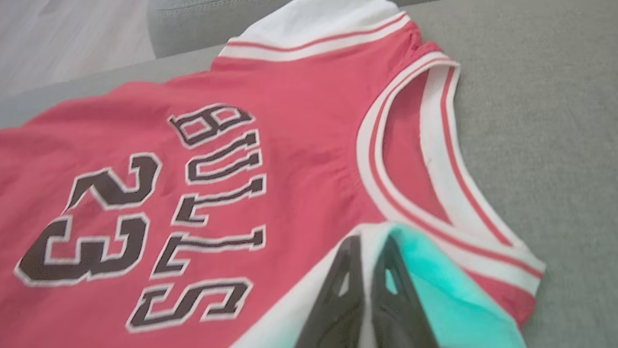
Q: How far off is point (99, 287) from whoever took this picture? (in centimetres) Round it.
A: 22 centimetres
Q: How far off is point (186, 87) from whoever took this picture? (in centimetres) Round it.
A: 32 centimetres
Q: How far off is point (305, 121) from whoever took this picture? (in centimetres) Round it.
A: 26 centimetres
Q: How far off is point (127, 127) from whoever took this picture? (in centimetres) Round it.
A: 30 centimetres
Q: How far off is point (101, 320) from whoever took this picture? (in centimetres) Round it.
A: 21 centimetres
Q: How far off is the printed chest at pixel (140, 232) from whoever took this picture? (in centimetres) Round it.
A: 24 centimetres
